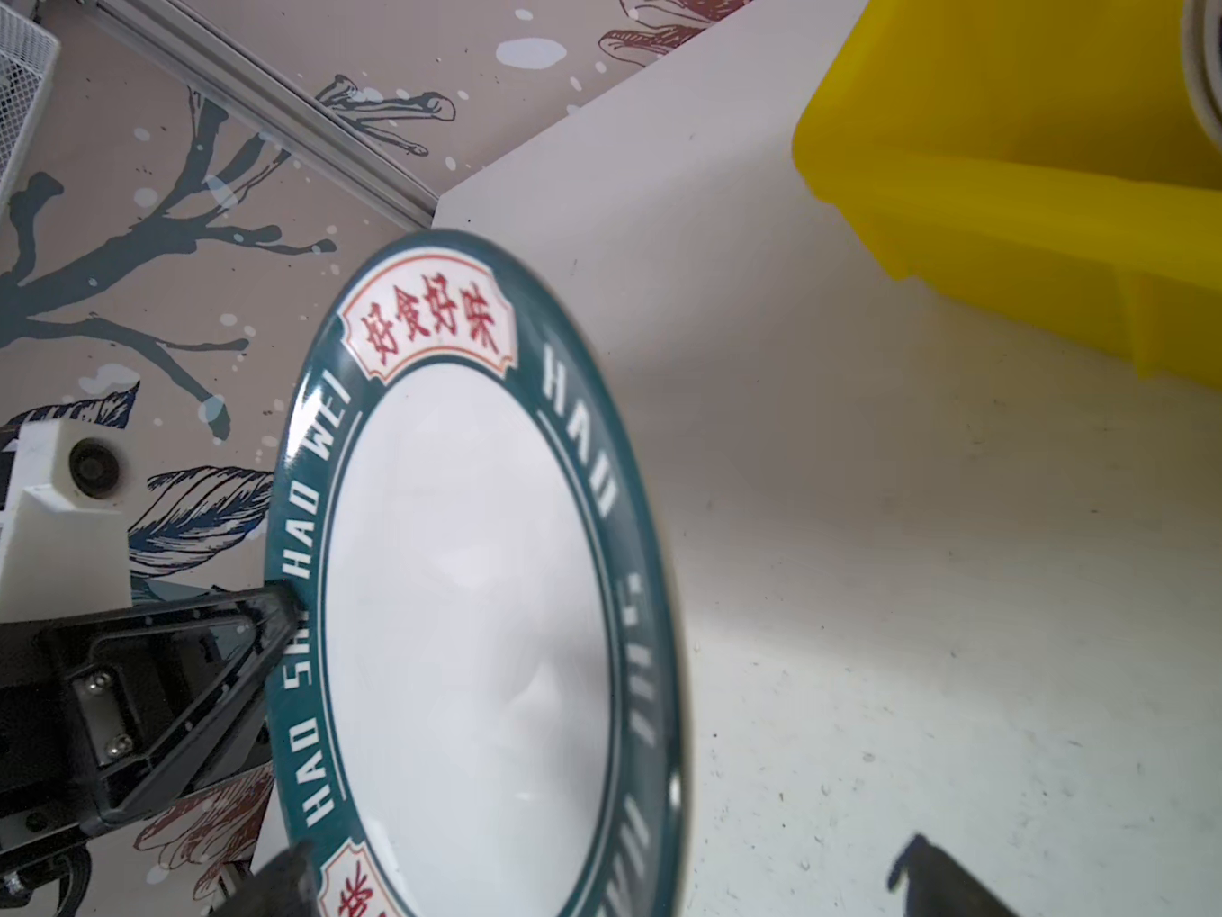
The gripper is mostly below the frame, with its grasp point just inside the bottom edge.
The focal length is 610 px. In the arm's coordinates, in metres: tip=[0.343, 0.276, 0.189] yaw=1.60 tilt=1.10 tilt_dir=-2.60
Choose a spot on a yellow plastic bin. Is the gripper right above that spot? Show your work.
Yellow plastic bin: at (1153, 235)
Spot straight below the gripper: (612, 876)
Offset right in the image ≈ 0.094 m
Offset up in the image ≈ 0.115 m
Image right, in the arm's axes = (cos(yaw), sin(yaw)) = (cos(1.60), sin(1.60)) = (-0.029, 1.000)
Image up, in the arm's axes = (-sin(yaw), cos(yaw)) = (-1.000, -0.029)
Move = offset right × image right + offset up × image up = 0.094 × (-0.029, 1.000) + 0.115 × (-1.000, -0.029) = (-0.118, 0.091) m
New position = tip + move = (0.343, 0.276) + (-0.118, 0.091) = (0.225, 0.367) m
Length of the move = √((-0.118)² + 0.091²) = 0.149 m
Lined up (within 0.02 m)? 0.149 ≥ 0.02, so no
